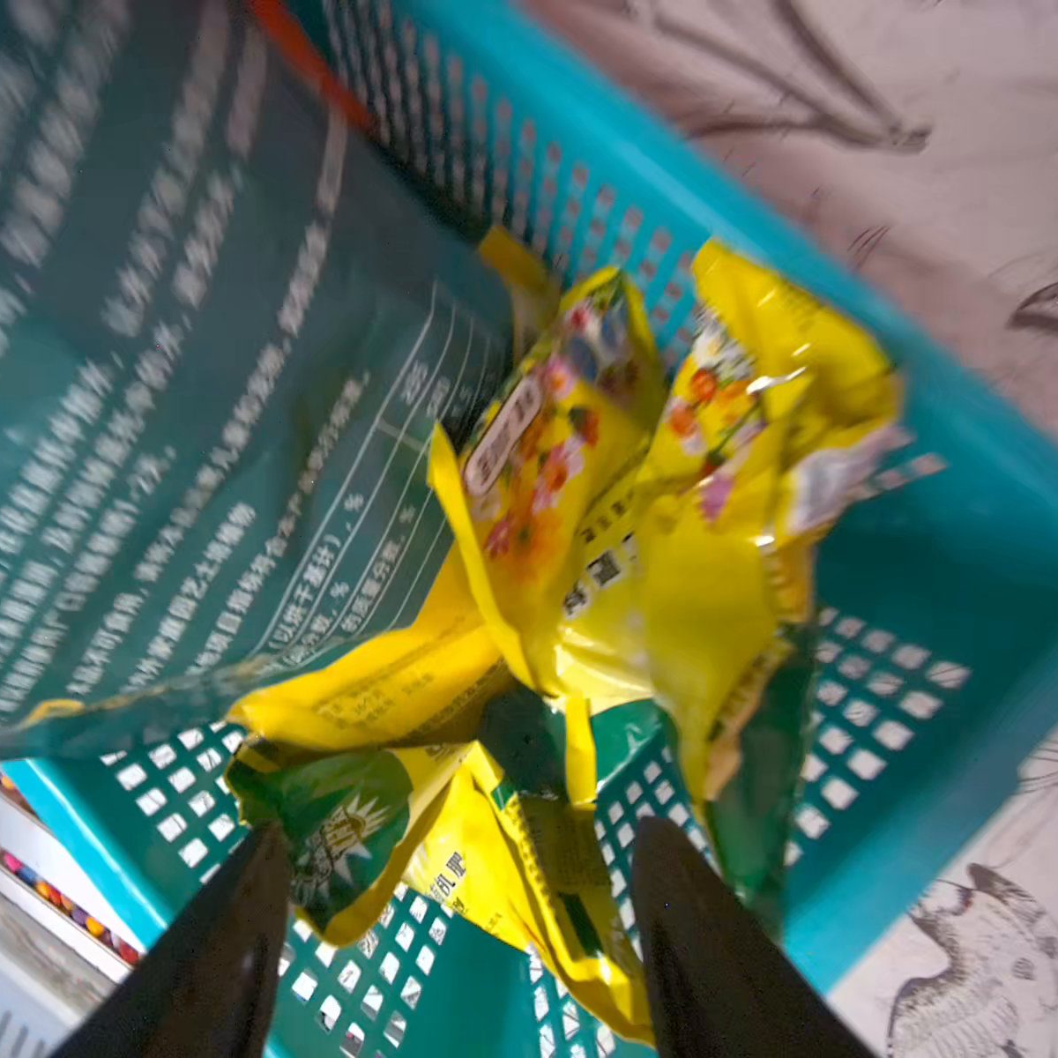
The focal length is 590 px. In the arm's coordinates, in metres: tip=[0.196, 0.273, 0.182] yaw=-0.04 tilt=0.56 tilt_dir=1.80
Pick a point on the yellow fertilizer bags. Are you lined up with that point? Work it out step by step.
Yellow fertilizer bags: pixel (557, 513)
Going straight down, the gripper lands at: (533, 672)
Error right in the picture ≈ 0.013 m
Error up in the picture ≈ 0.058 m
Picture right, in the arm's axes = (cos(yaw), sin(yaw)) = (cos(-0.04), sin(-0.04)) = (0.999, -0.040)
Picture up, in the arm's axes = (-sin(yaw), cos(yaw)) = (0.040, 0.999)
Move = error right × picture right + error up × picture up = 0.013 × (0.999, -0.040) + 0.058 × (0.040, 0.999) = (0.015, 0.057) m
New position = tip + move = (0.196, 0.273) + (0.015, 0.057) = (0.211, 0.330) m
Length of the move = √(0.015² + 0.057²) = 0.059 m
Lined up (within 0.02 m)? 0.059 ≥ 0.02, so no
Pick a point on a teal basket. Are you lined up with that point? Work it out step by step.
Teal basket: pixel (989, 513)
Going straight down, the gripper lands at: (533, 672)
Error right in the picture ≈ 0.127 m
Error up in the picture ≈ 0.058 m
Picture right, in the arm's axes = (cos(yaw), sin(yaw)) = (cos(-0.04), sin(-0.04)) = (0.999, -0.040)
Picture up, in the arm's axes = (-sin(yaw), cos(yaw)) = (0.040, 0.999)
Move = error right × picture right + error up × picture up = 0.127 × (0.999, -0.040) + 0.058 × (0.040, 0.999) = (0.129, 0.053) m
New position = tip + move = (0.196, 0.273) + (0.129, 0.053) = (0.325, 0.326) m
Length of the move = √(0.129² + 0.053²) = 0.139 m
Lined up (within 0.02 m)? 0.139 ≥ 0.02, so no
